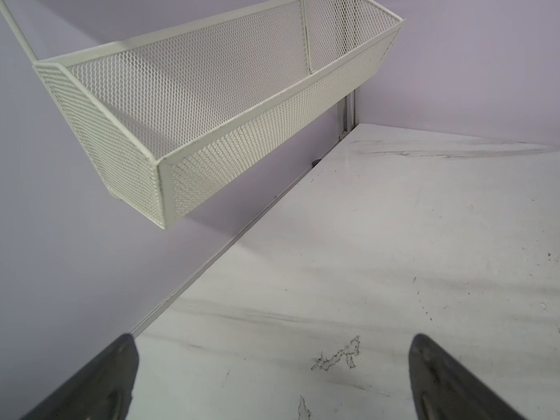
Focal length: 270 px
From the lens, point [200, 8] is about 28.6 cm away.
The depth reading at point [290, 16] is 34.7 cm.
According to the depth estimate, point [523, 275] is 25.7 cm from the camera.
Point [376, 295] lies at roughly 26.8 cm from the camera.
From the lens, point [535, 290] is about 24.5 cm away.
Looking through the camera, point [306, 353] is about 24.0 cm away.
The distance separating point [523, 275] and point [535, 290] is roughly 1.5 cm.
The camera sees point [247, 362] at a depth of 24.3 cm.
